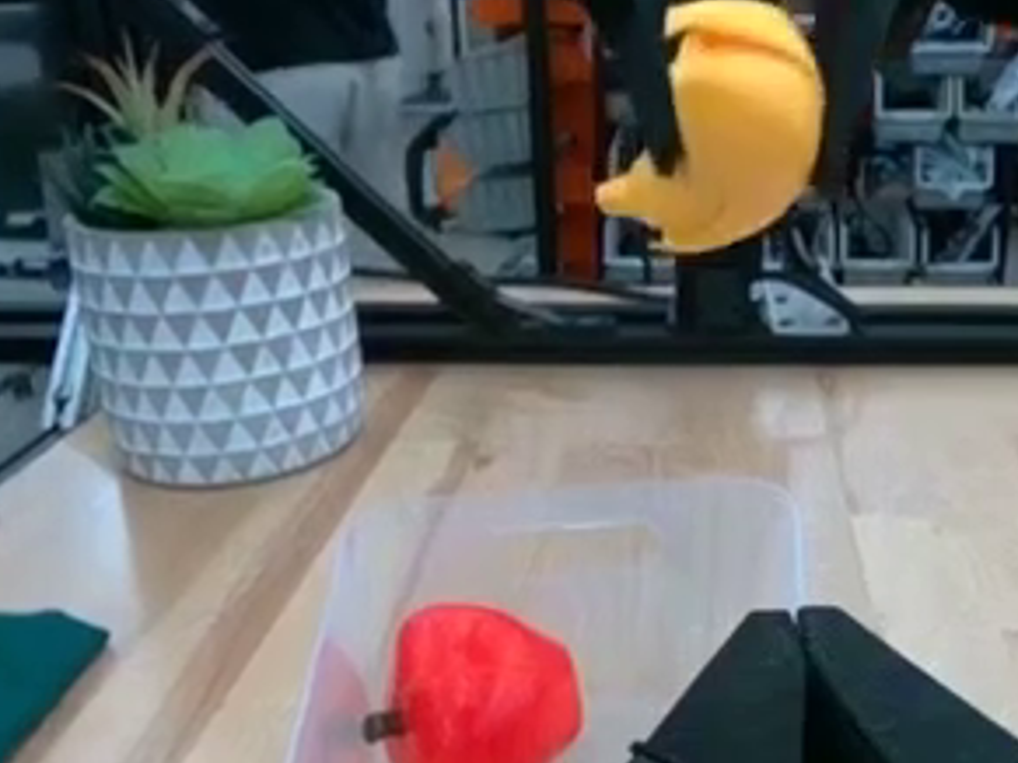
To protect a centred gripper from the white faceted pot at 222,309, on which side should a bumper pad go, left or right?
A. left
B. right

A

Would the white faceted pot at 222,309 overhang the gripper more than the red fruit at 477,722 does?
A. no
B. yes

B

If someone subtracted the length of the white faceted pot at 222,309 from the length of the red fruit at 477,722 and got a negative number, did they make an error?
A. yes
B. no

B

